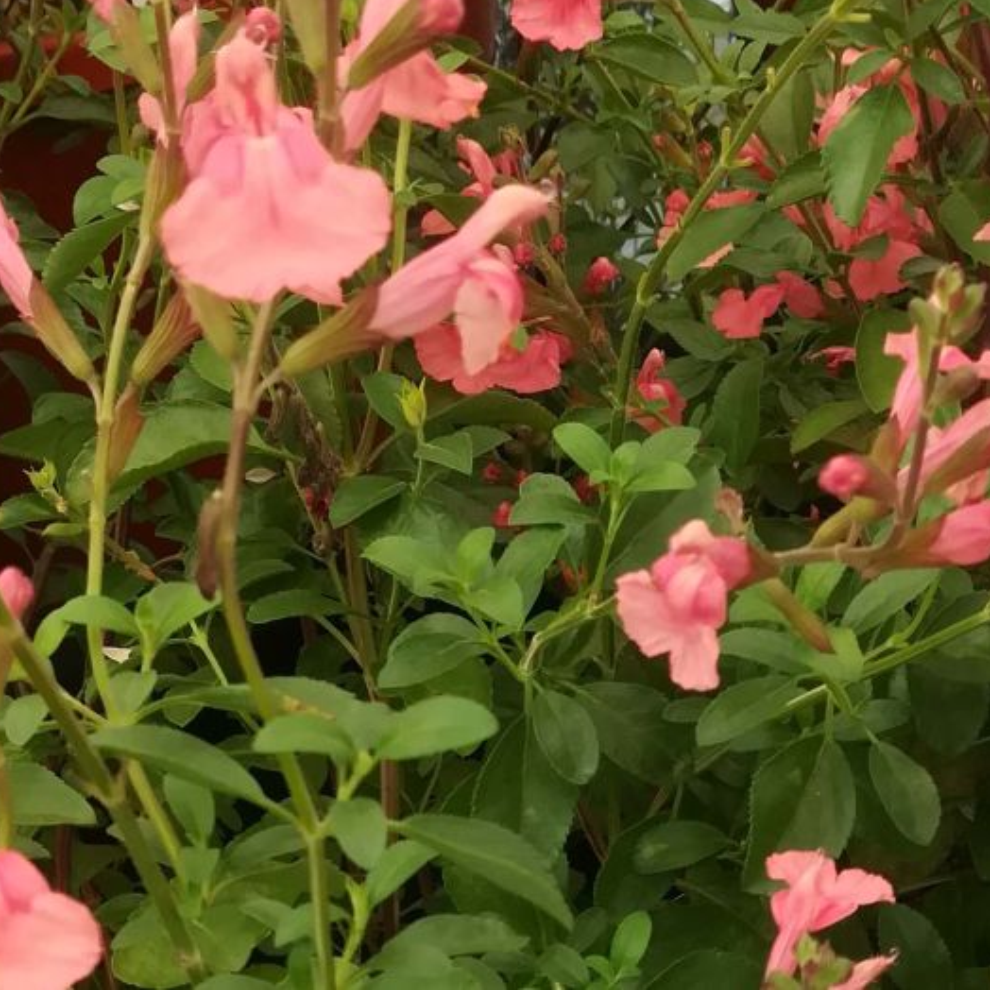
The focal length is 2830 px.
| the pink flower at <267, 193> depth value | 329 millimeters |
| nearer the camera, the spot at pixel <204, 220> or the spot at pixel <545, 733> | The spot at pixel <204, 220> |
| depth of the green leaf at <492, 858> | 365 millimeters |
